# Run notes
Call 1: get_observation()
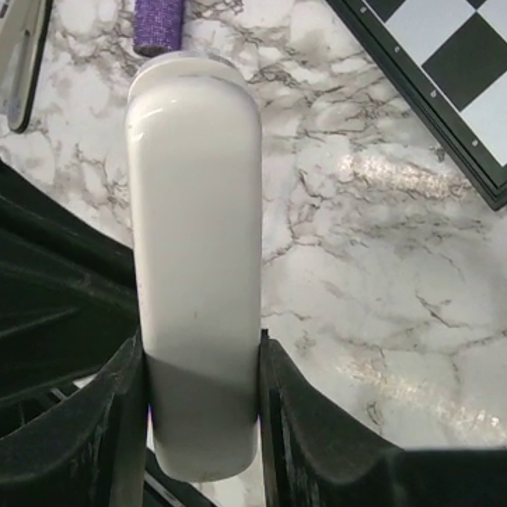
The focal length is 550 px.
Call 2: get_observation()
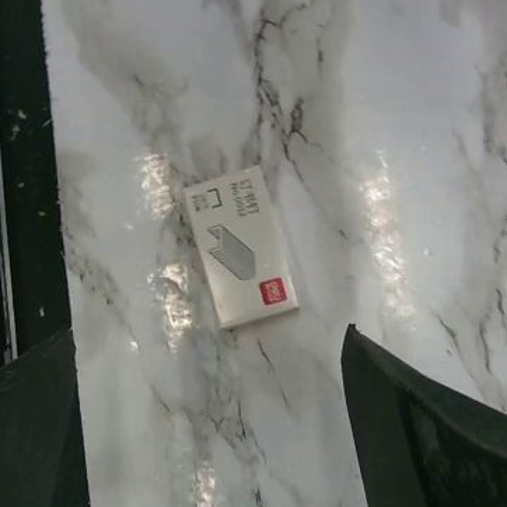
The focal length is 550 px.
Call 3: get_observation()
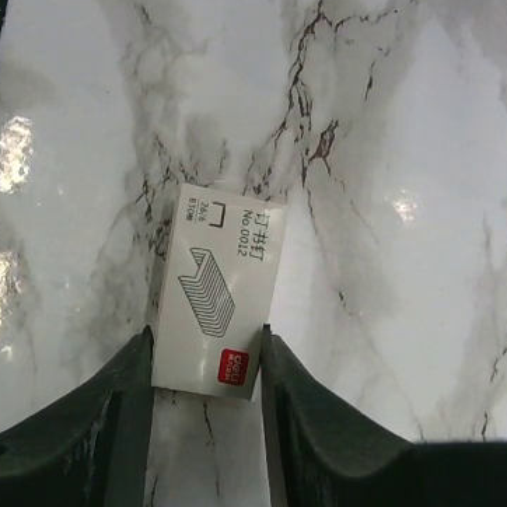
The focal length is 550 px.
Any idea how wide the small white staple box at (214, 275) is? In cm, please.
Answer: ~2.9cm.
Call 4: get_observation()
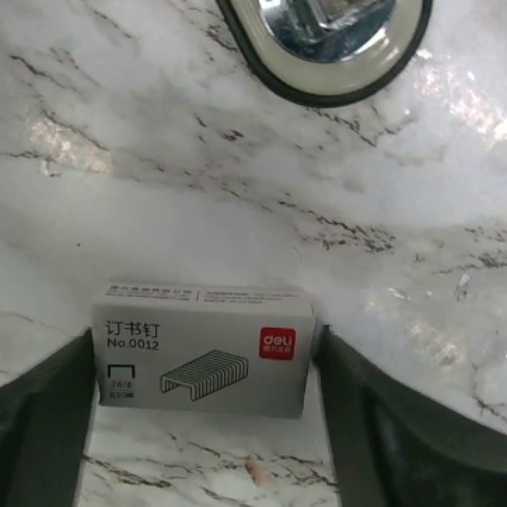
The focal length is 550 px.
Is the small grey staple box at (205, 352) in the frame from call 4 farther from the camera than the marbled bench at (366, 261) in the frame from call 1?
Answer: No.
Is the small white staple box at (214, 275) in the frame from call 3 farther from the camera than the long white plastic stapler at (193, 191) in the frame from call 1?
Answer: Yes.
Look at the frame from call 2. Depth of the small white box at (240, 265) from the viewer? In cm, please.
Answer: ~19.9cm.
